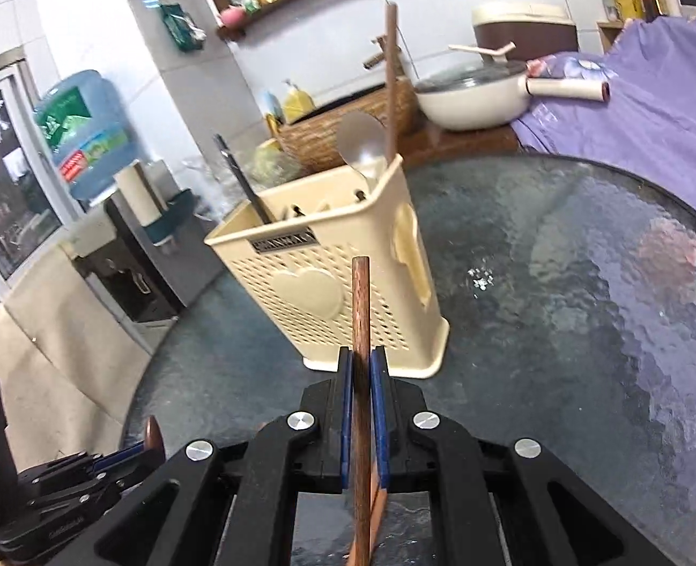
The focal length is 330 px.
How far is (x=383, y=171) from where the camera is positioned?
0.209 metres

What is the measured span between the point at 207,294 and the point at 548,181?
0.577m

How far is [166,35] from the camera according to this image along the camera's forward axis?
26.70 inches

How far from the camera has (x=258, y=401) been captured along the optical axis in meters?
0.305

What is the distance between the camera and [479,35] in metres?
0.655

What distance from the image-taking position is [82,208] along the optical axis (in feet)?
2.922

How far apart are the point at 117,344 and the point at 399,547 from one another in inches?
46.30

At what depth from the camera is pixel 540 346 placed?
223mm

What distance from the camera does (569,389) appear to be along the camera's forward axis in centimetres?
18.5

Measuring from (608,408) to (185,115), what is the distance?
1.065 m

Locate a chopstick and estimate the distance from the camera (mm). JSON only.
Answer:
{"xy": [361, 354], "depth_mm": 117}

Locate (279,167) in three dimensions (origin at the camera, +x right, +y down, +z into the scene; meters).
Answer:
(-0.190, -0.314, 0.853)

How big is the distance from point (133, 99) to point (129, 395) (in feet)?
3.279

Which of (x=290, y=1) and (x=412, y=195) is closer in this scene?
(x=412, y=195)

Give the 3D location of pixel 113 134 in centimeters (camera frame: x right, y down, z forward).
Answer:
(-70.3, -42.9, 72.5)

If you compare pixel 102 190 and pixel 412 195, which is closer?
pixel 412 195

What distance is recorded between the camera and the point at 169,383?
0.388 metres

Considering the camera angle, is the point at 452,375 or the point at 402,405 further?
the point at 452,375
